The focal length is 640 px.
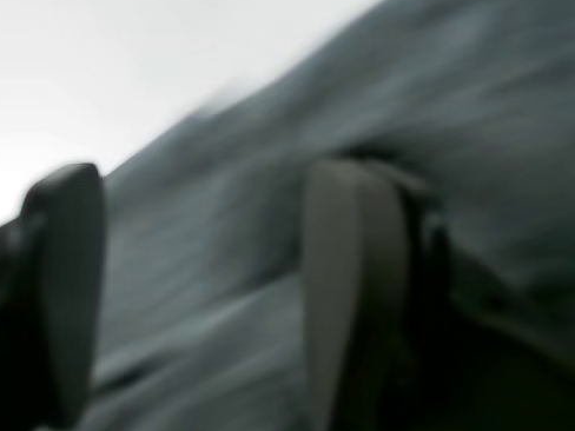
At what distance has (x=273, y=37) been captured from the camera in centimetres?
24.5

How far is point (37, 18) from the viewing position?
10.00 inches

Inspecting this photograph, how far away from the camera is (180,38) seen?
24.7 cm

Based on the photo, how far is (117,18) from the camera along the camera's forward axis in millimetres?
252

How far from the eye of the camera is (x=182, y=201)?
8.71 inches

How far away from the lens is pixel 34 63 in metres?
0.25

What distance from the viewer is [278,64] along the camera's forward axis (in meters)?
0.24

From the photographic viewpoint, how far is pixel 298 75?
0.772 feet
